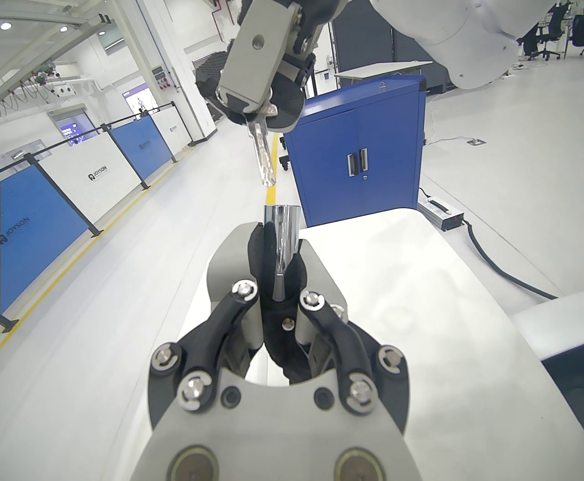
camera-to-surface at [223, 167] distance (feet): 11
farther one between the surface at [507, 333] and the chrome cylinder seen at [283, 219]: surface at [507, 333]
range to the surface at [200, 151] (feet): 16
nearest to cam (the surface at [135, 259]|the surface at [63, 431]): surface at [63, 431]
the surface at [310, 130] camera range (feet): 3
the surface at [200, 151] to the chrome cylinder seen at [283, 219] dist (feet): 18
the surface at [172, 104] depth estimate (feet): 16
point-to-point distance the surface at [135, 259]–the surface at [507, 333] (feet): 8
